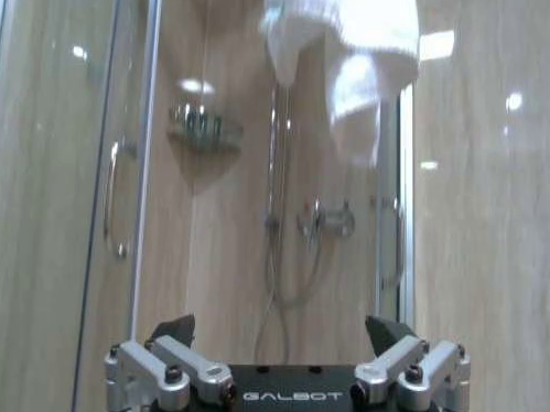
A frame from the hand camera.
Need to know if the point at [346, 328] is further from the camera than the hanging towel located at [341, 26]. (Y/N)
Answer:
Y
